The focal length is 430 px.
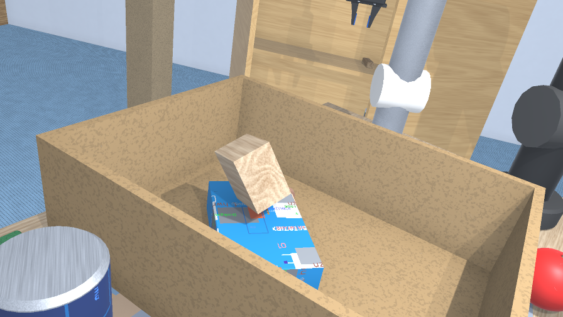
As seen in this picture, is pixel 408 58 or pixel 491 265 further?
pixel 408 58

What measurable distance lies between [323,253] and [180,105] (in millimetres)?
241

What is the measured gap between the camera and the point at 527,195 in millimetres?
447

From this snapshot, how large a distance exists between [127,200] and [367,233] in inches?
11.85

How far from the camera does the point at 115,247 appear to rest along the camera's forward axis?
36.6cm

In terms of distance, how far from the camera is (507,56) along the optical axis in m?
1.306

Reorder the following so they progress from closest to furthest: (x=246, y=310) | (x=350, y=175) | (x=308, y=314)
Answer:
(x=308, y=314) → (x=246, y=310) → (x=350, y=175)

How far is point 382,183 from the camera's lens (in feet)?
1.751

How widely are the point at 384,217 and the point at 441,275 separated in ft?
0.336

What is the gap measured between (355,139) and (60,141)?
1.081ft

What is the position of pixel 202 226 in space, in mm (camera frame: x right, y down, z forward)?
(-57, 48, 303)

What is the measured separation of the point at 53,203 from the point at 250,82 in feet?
0.975

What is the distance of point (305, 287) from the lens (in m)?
0.267

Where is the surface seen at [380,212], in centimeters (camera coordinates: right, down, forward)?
(12.8, 7.0, 55.0)

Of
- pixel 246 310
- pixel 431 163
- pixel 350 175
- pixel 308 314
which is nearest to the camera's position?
pixel 308 314

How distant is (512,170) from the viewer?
0.614m

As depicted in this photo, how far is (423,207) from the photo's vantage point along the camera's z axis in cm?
51.5

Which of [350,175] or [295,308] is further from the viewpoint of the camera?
[350,175]

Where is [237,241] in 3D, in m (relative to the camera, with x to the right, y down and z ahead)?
(-0.043, 0.081, 0.412)

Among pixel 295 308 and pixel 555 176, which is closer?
pixel 295 308

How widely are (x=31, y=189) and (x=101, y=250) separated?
1999mm

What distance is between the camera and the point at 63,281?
25.4cm

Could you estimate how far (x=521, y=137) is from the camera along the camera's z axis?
1.909ft
